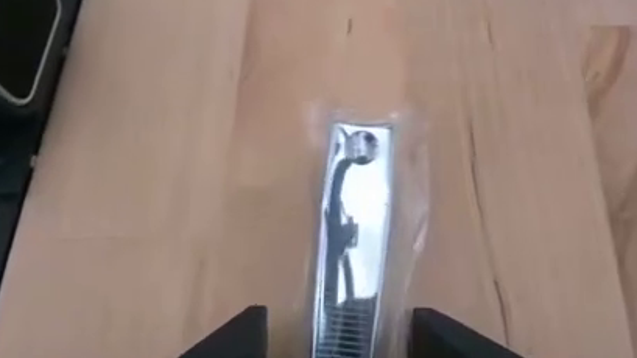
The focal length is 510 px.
- Check the distance from my fingertips to the metal nail clipper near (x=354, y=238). Answer in centimetres.
- About 2 cm from the metal nail clipper.
